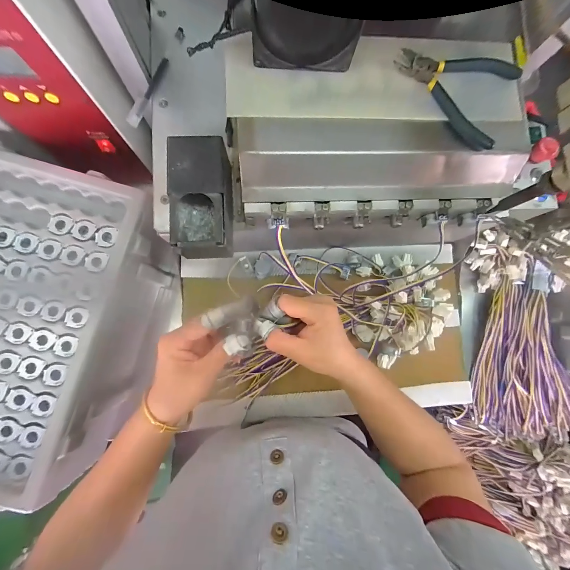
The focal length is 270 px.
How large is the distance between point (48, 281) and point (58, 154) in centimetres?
19.8

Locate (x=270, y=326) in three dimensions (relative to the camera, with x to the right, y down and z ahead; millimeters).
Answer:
(-13, 38, 252)

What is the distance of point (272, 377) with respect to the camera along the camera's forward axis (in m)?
0.42

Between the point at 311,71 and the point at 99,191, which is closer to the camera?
the point at 311,71

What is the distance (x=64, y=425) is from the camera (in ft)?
1.04

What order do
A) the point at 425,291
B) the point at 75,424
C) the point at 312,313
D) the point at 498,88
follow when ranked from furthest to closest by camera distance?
the point at 425,291
the point at 75,424
the point at 498,88
the point at 312,313

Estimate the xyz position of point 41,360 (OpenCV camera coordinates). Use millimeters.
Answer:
(-297, 92, 331)

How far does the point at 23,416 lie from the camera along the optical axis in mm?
321

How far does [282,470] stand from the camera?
0.23 meters

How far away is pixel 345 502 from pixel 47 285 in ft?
1.33

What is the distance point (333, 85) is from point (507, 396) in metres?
0.58

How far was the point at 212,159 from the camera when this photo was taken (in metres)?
0.27

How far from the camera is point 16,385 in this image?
0.32 m

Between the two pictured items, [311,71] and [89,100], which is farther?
[89,100]

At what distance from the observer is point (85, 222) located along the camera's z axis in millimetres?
353

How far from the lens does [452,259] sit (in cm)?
46.3

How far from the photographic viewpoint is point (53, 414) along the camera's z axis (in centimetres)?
32.0

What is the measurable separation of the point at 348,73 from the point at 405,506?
0.38m

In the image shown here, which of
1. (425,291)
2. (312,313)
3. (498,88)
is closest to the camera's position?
(312,313)

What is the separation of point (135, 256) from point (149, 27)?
0.29m

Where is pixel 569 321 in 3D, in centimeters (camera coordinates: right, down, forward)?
(51.0, 6.5, 48.7)

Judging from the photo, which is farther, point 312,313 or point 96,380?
point 96,380

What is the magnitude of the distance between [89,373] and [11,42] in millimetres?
331
